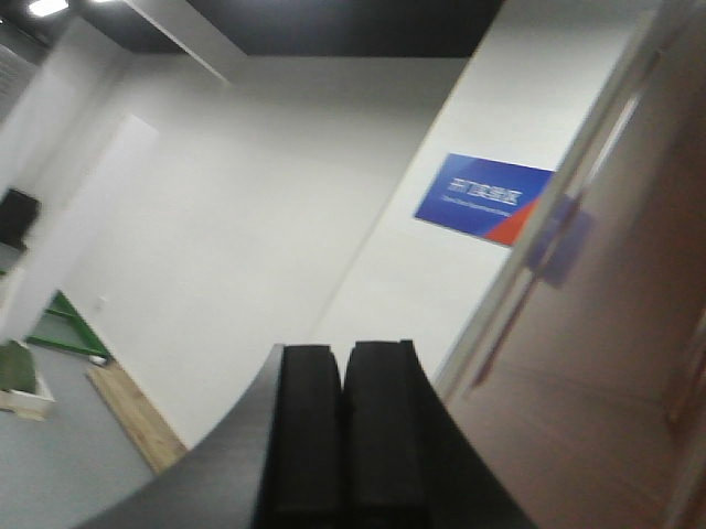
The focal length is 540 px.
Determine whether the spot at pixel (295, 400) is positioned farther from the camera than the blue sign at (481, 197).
Nope

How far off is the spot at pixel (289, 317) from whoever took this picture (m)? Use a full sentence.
The spot at pixel (289, 317) sits 3.2 m from the camera.

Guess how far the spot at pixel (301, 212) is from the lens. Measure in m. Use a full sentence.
In this image, the depth of the spot at pixel (301, 212) is roughly 3.6 m.

